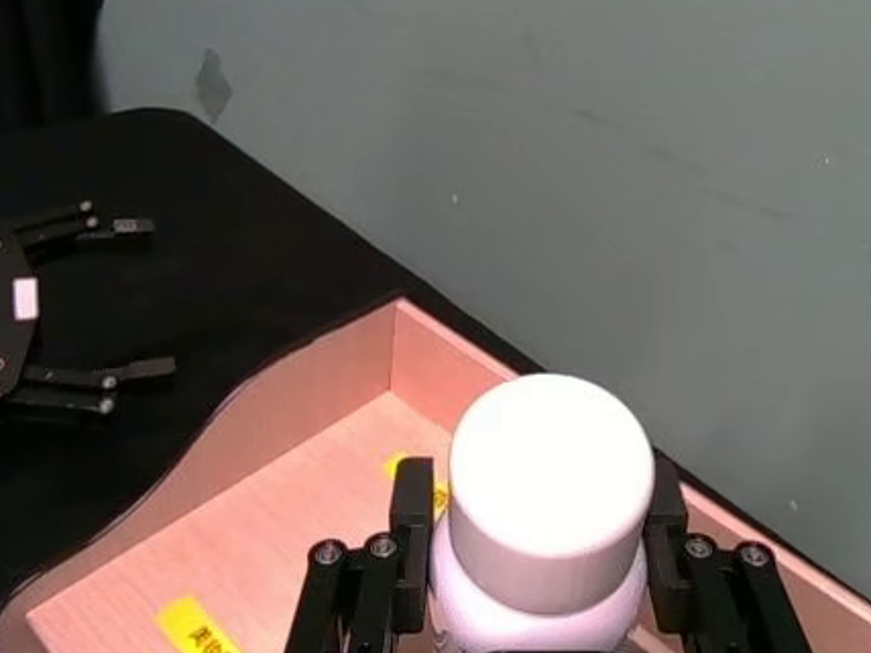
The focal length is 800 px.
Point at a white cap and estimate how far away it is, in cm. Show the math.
Position in the image: (550, 458)
Endpoints: (552, 375), (552, 613)
Apparent size = 613 - 375 = 238 px
Physical size ~ 3.9 cm
Distance = focal length * physical size / apparent size = 800 * 3.9 / 238 = 13.1 cm
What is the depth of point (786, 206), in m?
0.401
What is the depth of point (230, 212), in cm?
67.3
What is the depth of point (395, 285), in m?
0.618
